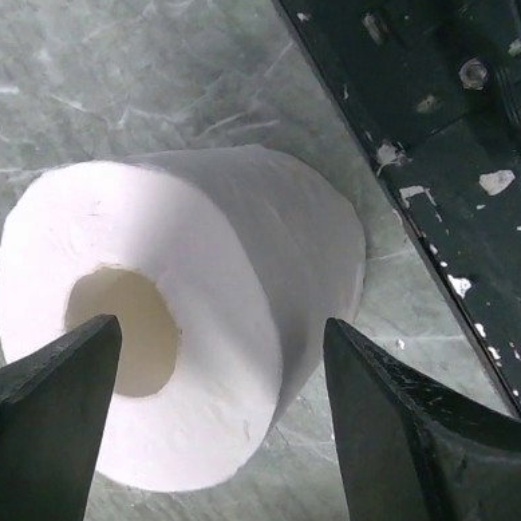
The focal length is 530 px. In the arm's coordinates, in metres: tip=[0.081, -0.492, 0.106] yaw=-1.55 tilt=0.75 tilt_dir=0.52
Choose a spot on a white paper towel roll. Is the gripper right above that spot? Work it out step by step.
White paper towel roll: at (176, 307)
Where the gripper would land: (245, 334)
Gap right in the image: about -0.016 m
Gap up in the image: about 0.009 m
Image right, in the arm's axes = (cos(yaw), sin(yaw)) = (cos(-1.55), sin(-1.55)) = (0.021, -1.000)
Image up, in the arm's axes = (-sin(yaw), cos(yaw)) = (1.000, 0.021)
Move = gap right * image right + gap up * image up = -0.016 * (0.021, -1.000) + 0.009 * (1.000, 0.021) = (0.009, 0.016) m
Target = tip + move = (0.081, -0.492) + (0.009, 0.016) = (0.090, -0.476) m
Length of the move = sqrt(0.009^2 + 0.016^2) = 0.018 m
Lined up (within 0.02 m)? 0.018 < 0.02, so yes
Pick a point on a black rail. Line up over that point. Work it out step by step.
Black rail: at (485, 117)
Where the gripper would land: (245, 334)
Gap right in the image: about 0.056 m
Gap up in the image: about 0.063 m
Image right, in the arm's axes = (cos(yaw), sin(yaw)) = (cos(-1.55), sin(-1.55)) = (0.021, -1.000)
Image up, in the arm's axes = (-sin(yaw), cos(yaw)) = (1.000, 0.021)
Move = gap right * image right + gap up * image up = 0.056 * (0.021, -1.000) + 0.063 * (1.000, 0.021) = (0.064, -0.055) m
Target = tip + move = (0.081, -0.492) + (0.064, -0.055) = (0.145, -0.547) m
Length of the move = sqrt(0.064^2 + (-0.055)^2) = 0.084 m
Already lined up (within 0.02 m)? 0.084 >= 0.02, so no
